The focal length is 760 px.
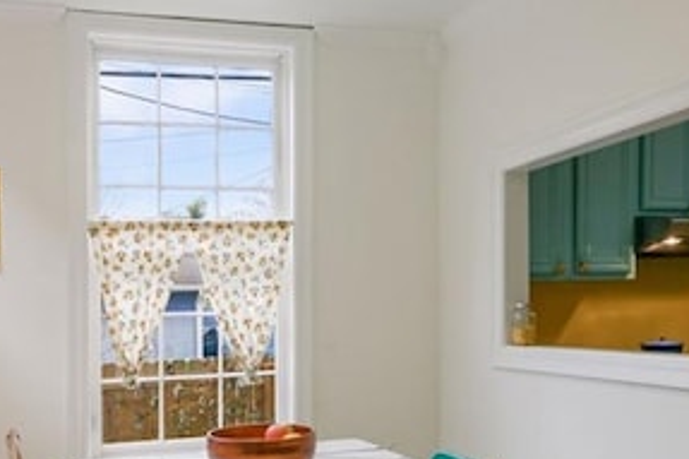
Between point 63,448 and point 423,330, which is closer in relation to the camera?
point 63,448

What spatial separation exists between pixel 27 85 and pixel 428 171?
6.22 feet

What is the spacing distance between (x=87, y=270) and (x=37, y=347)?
1.30 feet

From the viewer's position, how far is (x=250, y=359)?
344cm

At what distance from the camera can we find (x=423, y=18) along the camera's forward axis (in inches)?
144

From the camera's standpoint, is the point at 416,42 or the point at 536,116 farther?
the point at 416,42

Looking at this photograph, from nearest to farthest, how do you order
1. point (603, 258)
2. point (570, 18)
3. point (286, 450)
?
point (286, 450) < point (570, 18) < point (603, 258)

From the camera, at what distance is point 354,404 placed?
3572 mm

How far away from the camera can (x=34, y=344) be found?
3138mm

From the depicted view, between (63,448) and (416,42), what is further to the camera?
(416,42)

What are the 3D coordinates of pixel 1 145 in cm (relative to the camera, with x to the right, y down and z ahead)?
(-147, -35, 320)

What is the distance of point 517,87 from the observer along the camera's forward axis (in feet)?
10.6

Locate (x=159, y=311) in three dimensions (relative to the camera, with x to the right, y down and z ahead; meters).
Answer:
(-0.83, 0.37, 3.32)

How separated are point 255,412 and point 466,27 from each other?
204 cm

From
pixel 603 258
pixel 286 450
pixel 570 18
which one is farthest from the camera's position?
pixel 603 258

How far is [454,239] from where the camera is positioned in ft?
12.0

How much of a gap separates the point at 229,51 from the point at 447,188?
1.23 metres

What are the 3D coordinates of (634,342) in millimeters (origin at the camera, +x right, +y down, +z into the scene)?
(1595, 638, 4238)

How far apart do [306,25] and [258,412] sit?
6.03 feet

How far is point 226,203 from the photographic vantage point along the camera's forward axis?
3.58 m

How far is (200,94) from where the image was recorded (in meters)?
3.62

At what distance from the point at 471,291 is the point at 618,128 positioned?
3.59 feet

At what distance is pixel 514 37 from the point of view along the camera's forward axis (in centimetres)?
328
